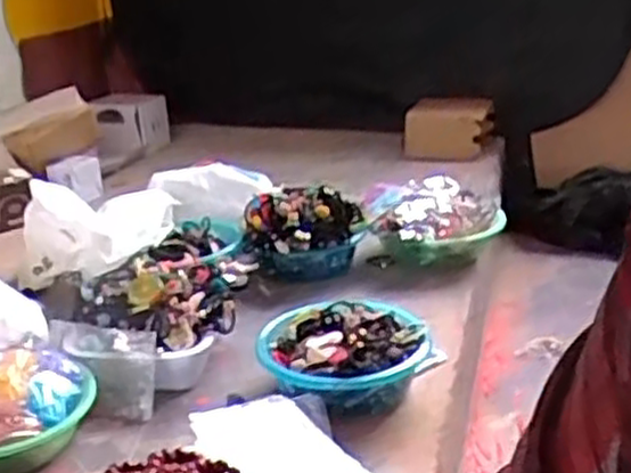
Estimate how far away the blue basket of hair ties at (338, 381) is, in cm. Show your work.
Opposite edges: (255, 350), (431, 350)
Real size: about 23.3 cm
Apparent size = 431 - 255 = 176 px
Focal length: about 860 px
Depth = focal length * real size / apparent size = 860 * 23.3 / 176 = 113.9 cm
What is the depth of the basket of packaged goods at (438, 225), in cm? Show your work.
Opposite edges: (370, 224), (506, 215)
Real size: about 24.0 cm
Apparent size = sqrt((506 - 370)^2 + (224 - 215)^2) = 136 px
Depth = focal length * real size / apparent size = 860 * 24.0 / 136 = 151.8 cm
